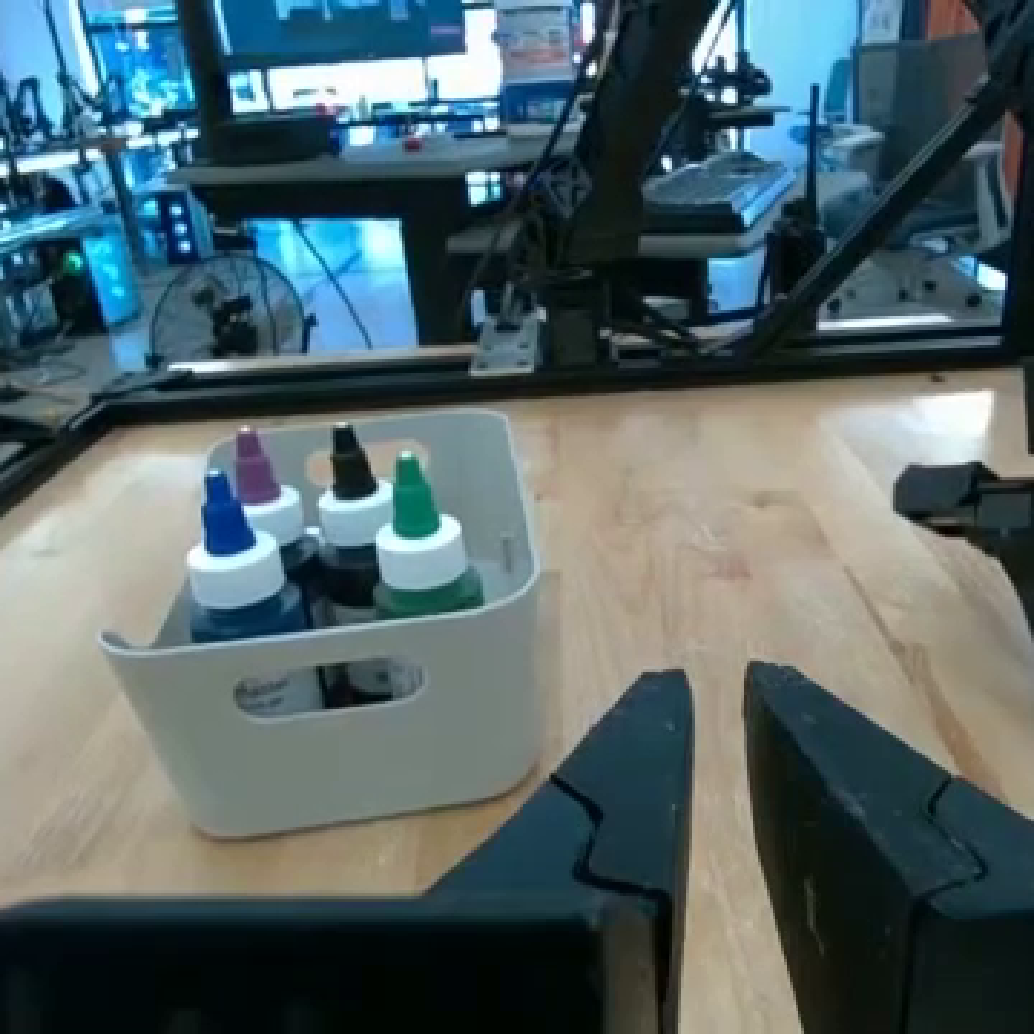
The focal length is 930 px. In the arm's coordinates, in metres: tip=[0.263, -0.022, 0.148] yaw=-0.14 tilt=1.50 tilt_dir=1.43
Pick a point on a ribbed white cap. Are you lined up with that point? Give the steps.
Ribbed white cap: pixel (234, 584)
Where the gripper would land if it went straight down: below the image
Error right in the image ≈ -0.130 m
Error up in the image ≈ 0.156 m
Image right, in the arm's axes = (cos(yaw), sin(yaw)) = (cos(-0.14), sin(-0.14)) = (0.990, -0.140)
Image up, in the arm's axes = (-sin(yaw), cos(yaw)) = (0.140, 0.990)
Move = error right × image right + error up × image up = -0.130 × (0.990, -0.140) + 0.156 × (0.140, 0.990) = (-0.107, 0.173) m
New position = tip + move = (0.263, -0.022) + (-0.107, 0.173) = (0.156, 0.151) m
Length of the move = √((-0.107)² + 0.173²) = 0.203 m
Lined up (within 0.02 m)? 0.203 ≥ 0.02, so no
